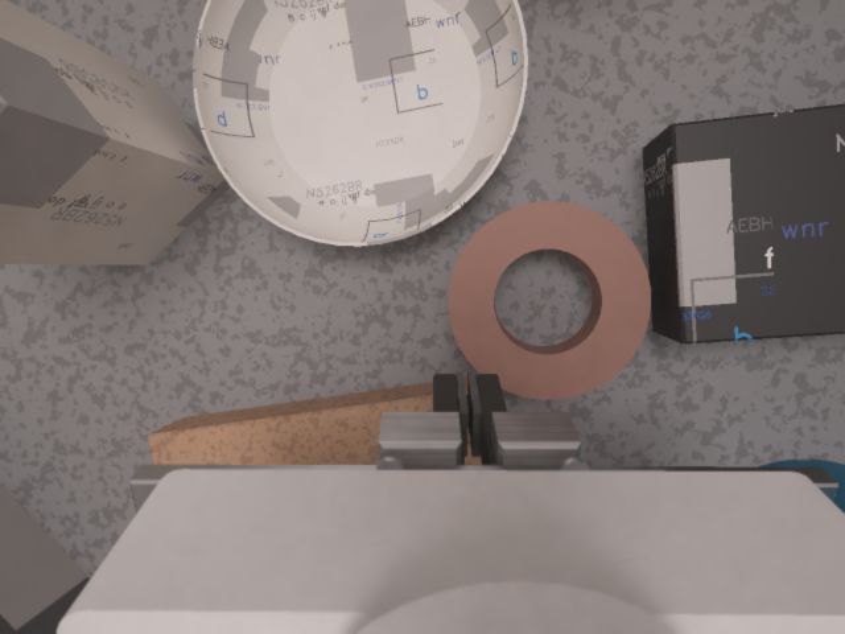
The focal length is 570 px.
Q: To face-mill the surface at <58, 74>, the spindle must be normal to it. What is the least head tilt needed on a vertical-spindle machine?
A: 90 deg.
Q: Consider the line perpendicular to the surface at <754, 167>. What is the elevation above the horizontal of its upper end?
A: 90 deg.
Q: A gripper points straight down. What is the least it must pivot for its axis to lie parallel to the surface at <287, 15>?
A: 43 deg.
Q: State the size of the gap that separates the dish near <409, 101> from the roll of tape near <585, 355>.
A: 1 cm.
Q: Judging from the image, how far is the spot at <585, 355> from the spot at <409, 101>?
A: 10 cm.
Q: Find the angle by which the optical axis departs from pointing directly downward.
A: 9 deg.
